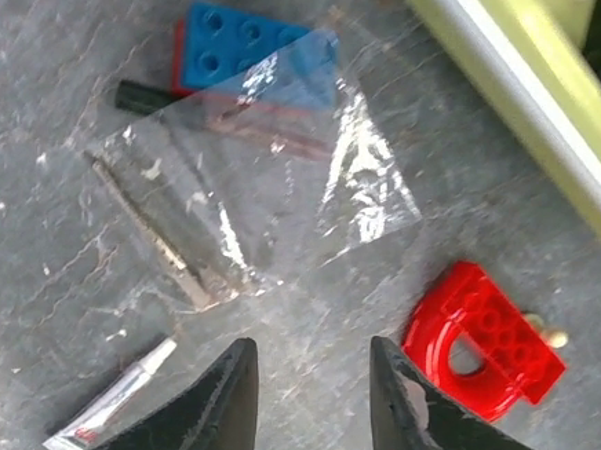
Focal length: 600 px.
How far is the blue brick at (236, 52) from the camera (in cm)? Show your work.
True size ≈ 6.5 cm
Endpoints: (183, 44), (336, 69)
Apparent size = sqrt((336 - 183)^2 + (69 - 44)^2) = 155 px
Depth = focal length * true size / apparent size = 600 * 6.5 / 155 = 25.2 cm
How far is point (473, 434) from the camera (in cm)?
8.5
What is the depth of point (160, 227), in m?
0.277
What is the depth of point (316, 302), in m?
0.314
